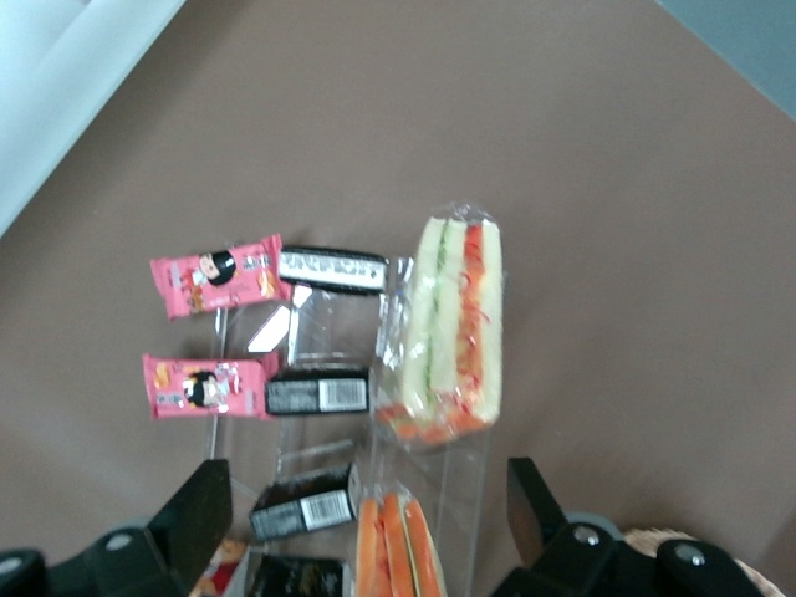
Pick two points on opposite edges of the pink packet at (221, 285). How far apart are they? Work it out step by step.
True size ≈ 4.7 cm
Opposite edges: (215, 252), (225, 306)
Apparent size = √((225 − 215)² + (306 − 252)²) = 55 px
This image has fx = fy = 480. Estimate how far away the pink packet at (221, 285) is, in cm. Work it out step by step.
Depth = focal length × true size ÷ apparent size = 480 × 4.7 ÷ 55 = 41.0 cm
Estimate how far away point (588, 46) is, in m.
0.472
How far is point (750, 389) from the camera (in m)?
0.482
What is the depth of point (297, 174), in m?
0.474
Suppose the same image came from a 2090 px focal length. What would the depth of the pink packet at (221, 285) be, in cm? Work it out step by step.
Depth = focal length × true size ÷ apparent size = 2090 × 4.7 ÷ 55 = 178.6 cm
